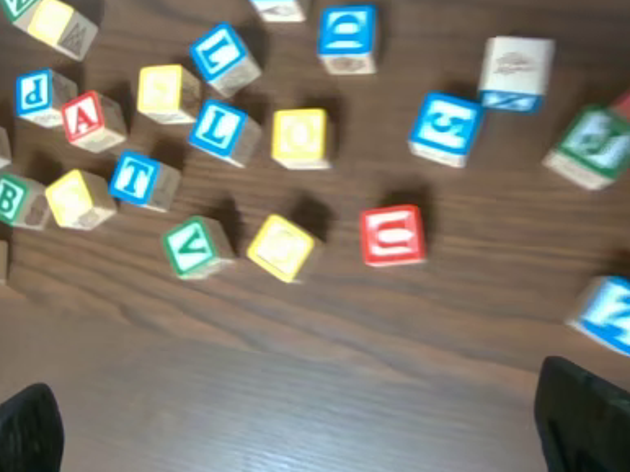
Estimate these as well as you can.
If the arm swaps the places of the red block at (390, 226) and the yellow block at (281, 245), which way does the yellow block at (281, 245) travel in the image, right or left?
Right.
Cutting the photo along a vertical line between the red block at (390, 226) and the yellow block at (281, 245), which half, right or left, would the red block at (390, 226) end up in?
Right.
Compared with the yellow cube at (299, 126), does the yellow block at (281, 245) have more room between it and the photo's bottom edge?
No.
If this image were a map with north pointing up, which of the red block at (390, 226) or the yellow cube at (299, 126) would lie further north?
The yellow cube.
